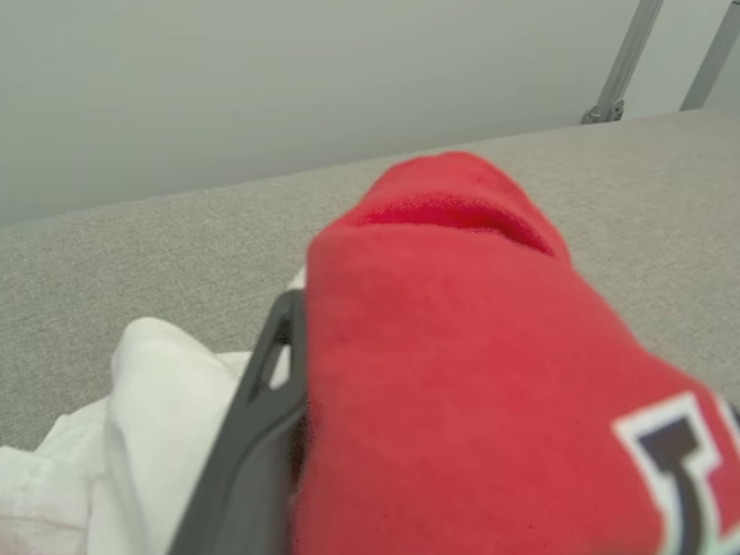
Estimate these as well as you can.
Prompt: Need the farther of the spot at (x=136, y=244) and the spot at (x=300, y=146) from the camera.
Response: spot at (x=300, y=146)

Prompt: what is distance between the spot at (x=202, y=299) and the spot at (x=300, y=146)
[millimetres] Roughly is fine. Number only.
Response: 522

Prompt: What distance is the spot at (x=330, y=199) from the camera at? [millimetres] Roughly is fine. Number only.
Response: 390

